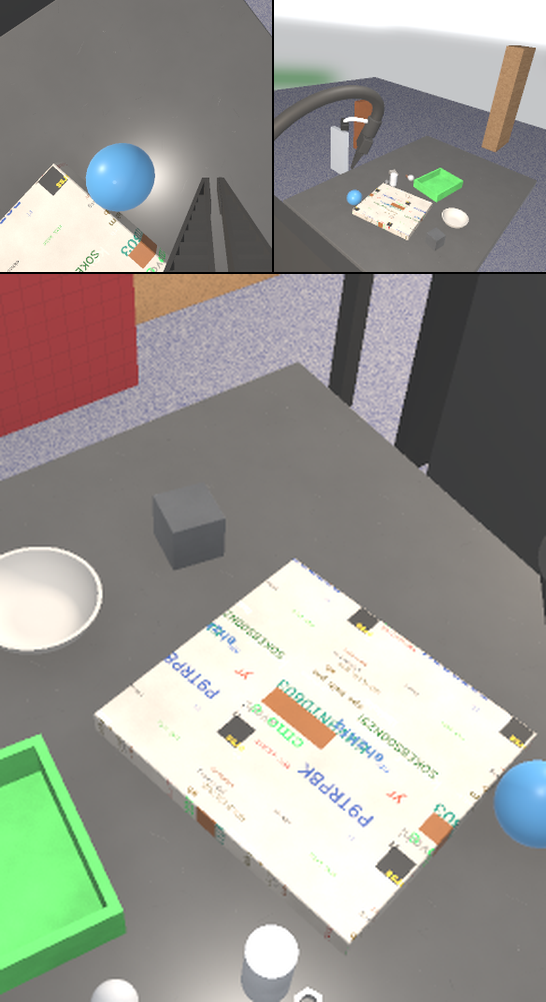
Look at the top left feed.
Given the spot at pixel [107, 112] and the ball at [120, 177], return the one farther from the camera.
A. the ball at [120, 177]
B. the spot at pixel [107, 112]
B
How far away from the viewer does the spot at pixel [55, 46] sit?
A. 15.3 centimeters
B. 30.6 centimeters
B
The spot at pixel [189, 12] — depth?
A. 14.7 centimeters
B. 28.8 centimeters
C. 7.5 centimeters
B
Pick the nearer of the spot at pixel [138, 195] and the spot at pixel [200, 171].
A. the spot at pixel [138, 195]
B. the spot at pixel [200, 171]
A
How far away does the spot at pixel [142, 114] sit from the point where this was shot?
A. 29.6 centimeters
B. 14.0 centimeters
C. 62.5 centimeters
A
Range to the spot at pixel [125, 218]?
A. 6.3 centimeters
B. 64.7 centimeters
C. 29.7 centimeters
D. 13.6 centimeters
C
